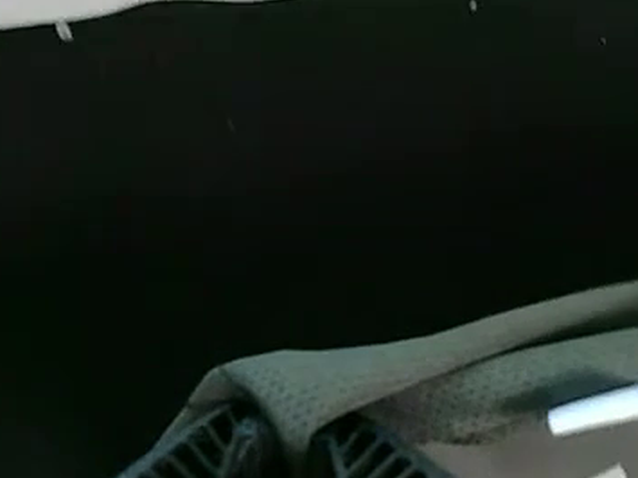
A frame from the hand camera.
How far off is the surface at (547, 223) from whoever took this picture? (Unit: cm) Use a full sentence.
Seen from the camera, the surface at (547, 223) lies at a depth of 26.3 centimetres.
Work out how far the surface at (572, 265) is from the camera's viewpoint. (Unit: cm) Use a full sentence.
The surface at (572, 265) lies at roughly 26.3 centimetres from the camera.
Does the surface at (284, 248) fall at a range of less than 60 centimetres from the camera? Answer yes or no.
yes
Looking at this photo, what's the depth of the surface at (536, 106)? (Unit: cm) Tell me briefly.
The surface at (536, 106) sits 26.4 centimetres from the camera.
what depth is the surface at (369, 247) at
(Unit: cm) Use a full sentence.
Seen from the camera, the surface at (369, 247) lies at a depth of 25.6 centimetres.
Depth reading at the surface at (466, 148)? (Unit: cm) Use a full sentence.
The distance between the camera and the surface at (466, 148) comes out to 26.1 centimetres.
